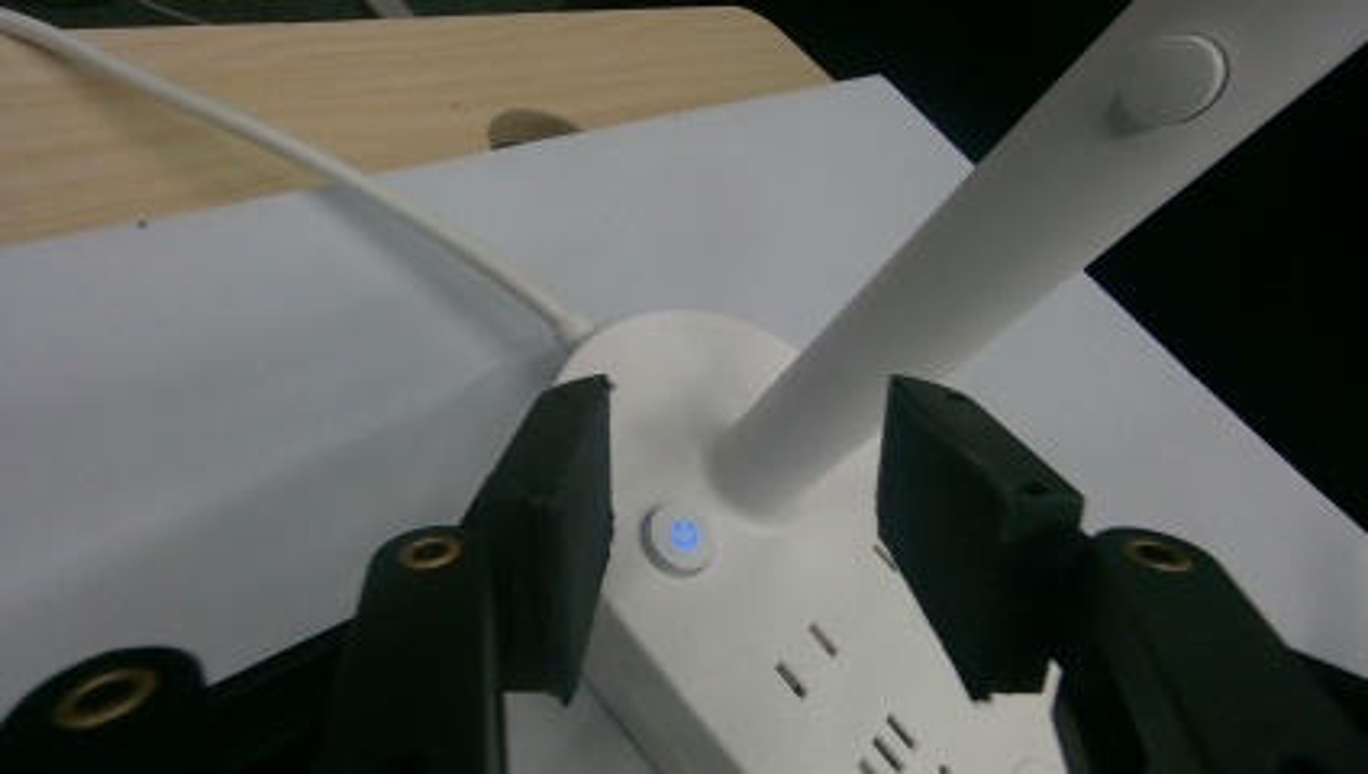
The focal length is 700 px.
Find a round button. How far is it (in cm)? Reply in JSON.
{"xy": [675, 536], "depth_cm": 14.5}
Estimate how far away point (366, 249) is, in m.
0.191
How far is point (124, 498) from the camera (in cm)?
13.4
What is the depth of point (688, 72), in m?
0.373
